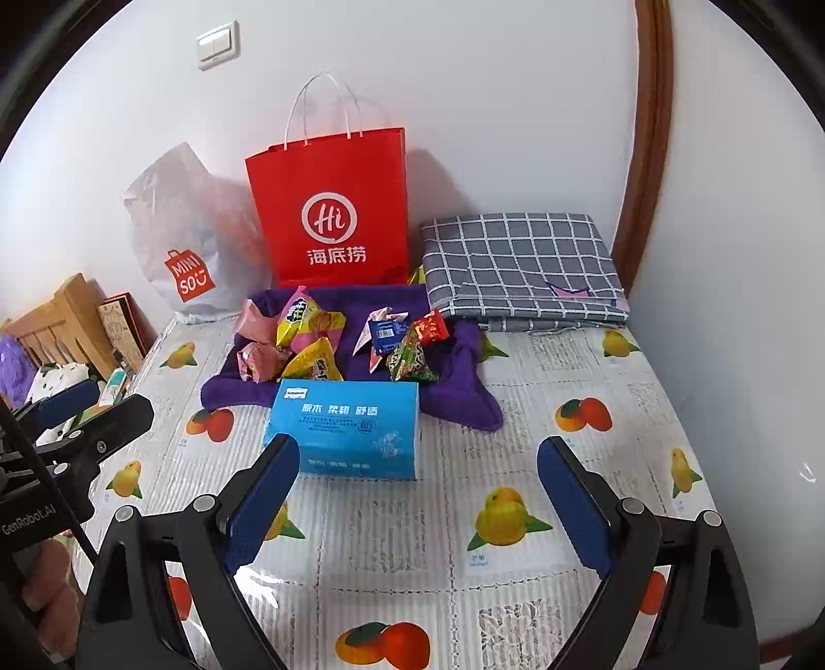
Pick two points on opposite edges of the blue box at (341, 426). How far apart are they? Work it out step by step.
Real size ≈ 9.8 cm
Edge pixels: (340, 475), (342, 381)
Size in the image = sqrt((342 - 340)^2 + (475 - 381)^2) = 94 px
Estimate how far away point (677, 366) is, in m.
0.478
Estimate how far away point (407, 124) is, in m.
0.423
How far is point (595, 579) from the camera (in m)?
0.216
